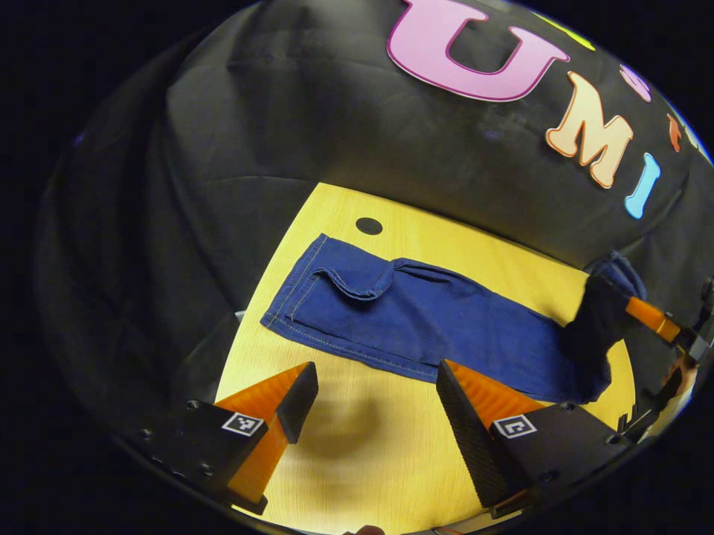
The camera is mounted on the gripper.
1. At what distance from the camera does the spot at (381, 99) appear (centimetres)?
33.3
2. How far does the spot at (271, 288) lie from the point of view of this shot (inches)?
12.5
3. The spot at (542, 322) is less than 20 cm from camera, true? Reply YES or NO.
NO.
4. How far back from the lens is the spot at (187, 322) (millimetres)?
540
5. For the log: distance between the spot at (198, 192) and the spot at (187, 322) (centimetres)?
40.4
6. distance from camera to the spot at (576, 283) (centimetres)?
51.8
